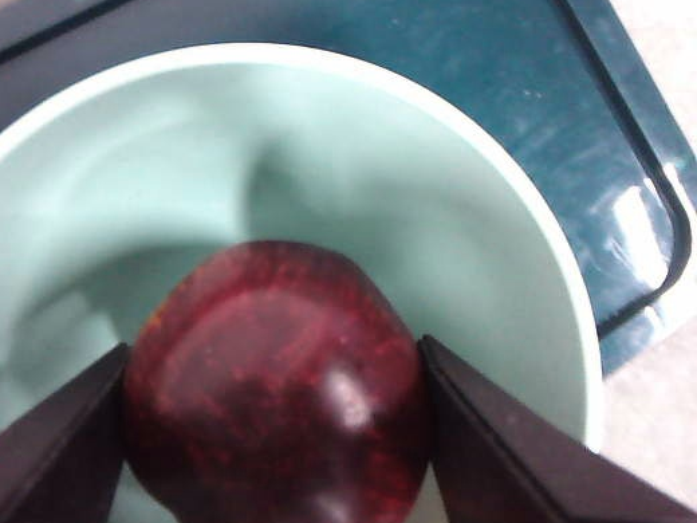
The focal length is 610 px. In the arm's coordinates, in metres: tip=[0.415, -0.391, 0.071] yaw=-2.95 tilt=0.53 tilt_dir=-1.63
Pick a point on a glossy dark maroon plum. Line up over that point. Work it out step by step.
Glossy dark maroon plum: pixel (278, 417)
Where the gripper would land: (283, 357)
Gap right in the image ≈ -0.006 m
Gap up in the image ≈ -0.006 m
Image right, in the arm's axes = (cos(yaw), sin(yaw)) = (cos(-2.95), sin(-2.95)) = (-0.982, -0.190)
Image up, in the arm's axes = (-sin(yaw), cos(yaw)) = (0.190, -0.982)
Move = gap right × image right + gap up × image up = -0.006 × (-0.982, -0.190) + (-0.006) × (0.190, -0.982) = (0.005, 0.007) m
Goal = tip + move = (0.415, -0.391) + (0.005, 0.007) = (0.420, -0.384) m
Distance to move = √(0.005² + 0.007²) = 0.009 m
Lined up to begin with (within 0.02 m)? 0.009 < 0.02, so yes
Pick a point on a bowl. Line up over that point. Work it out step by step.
Bowl: pixel (177, 156)
Where the gripper would land: (283, 357)
Gap right in the image ≈ -0.022 m
Gap up in the image ≈ 0.043 m
Image right, in the arm's axes = (cos(yaw), sin(yaw)) = (cos(-2.95), sin(-2.95)) = (-0.982, -0.190)
Image up, in the arm's axes = (-sin(yaw), cos(yaw)) = (0.190, -0.982)
Move = gap right × image right + gap up × image up = -0.022 × (-0.982, -0.190) + 0.043 × (0.190, -0.982) = (0.030, -0.038) m
Goal = tip + move = (0.415, -0.391) + (0.030, -0.038) = (0.445, -0.429) m
Distance to move = √(0.030² + (-0.038)²) = 0.048 m
Lined up to begin with (within 0.02 m)? 0.048 ≥ 0.02, so no
